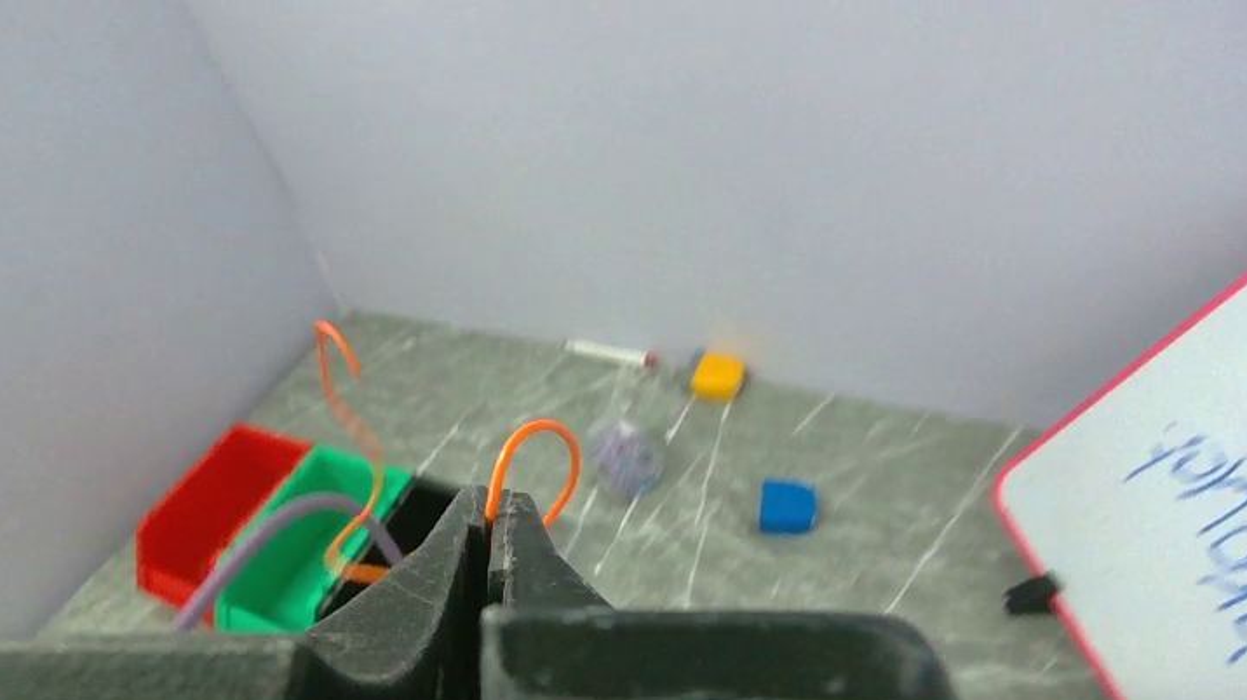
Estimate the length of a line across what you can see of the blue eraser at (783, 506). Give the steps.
Real span: about 4.4 cm
Endpoints: (760, 505), (817, 508)
Span in pixels = sqrt((817 - 760)^2 + (508 - 505)^2) = 57 px
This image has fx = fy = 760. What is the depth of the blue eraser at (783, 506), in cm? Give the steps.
Depth = focal length * real span / span in pixels = 760 * 4.4 / 57 = 58.7 cm
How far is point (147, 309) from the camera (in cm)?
81.2
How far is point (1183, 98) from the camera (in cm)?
43.0
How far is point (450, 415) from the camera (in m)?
0.819
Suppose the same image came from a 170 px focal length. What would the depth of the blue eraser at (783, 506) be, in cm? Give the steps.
Depth = focal length * real span / span in pixels = 170 * 4.4 / 57 = 13.1 cm
